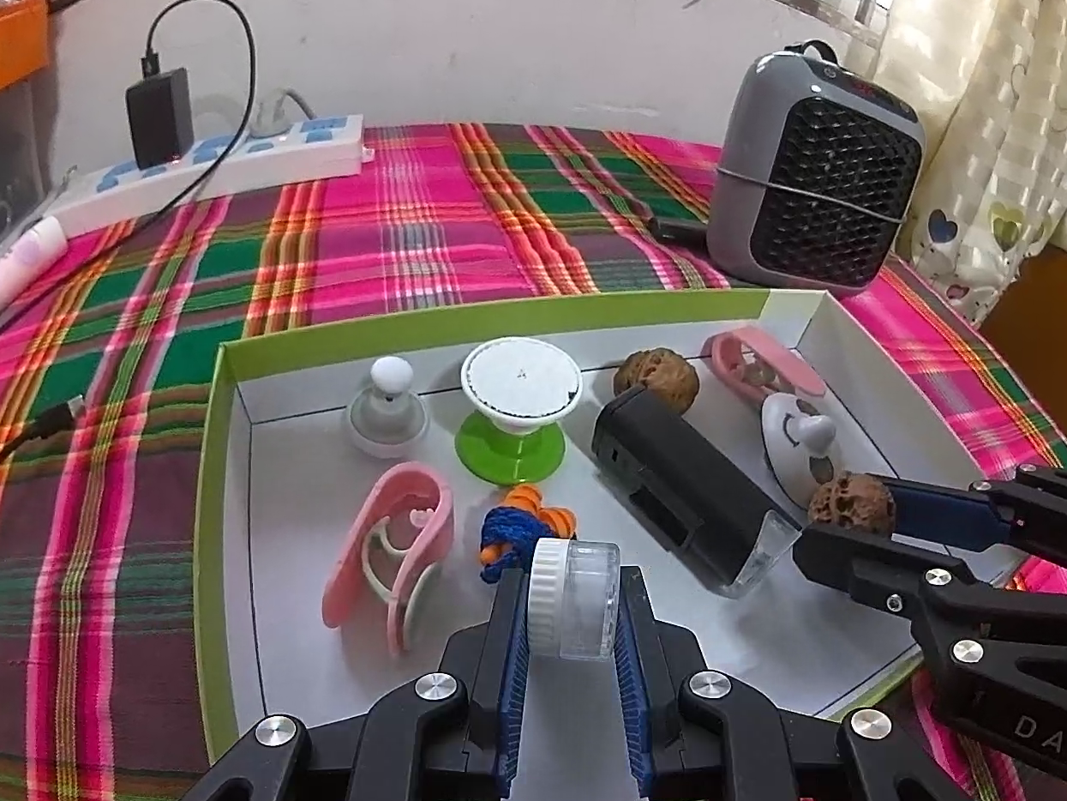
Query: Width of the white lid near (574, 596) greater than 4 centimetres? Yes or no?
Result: No
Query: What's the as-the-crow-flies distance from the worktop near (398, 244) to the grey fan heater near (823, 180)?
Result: Approximately 21.4 centimetres.
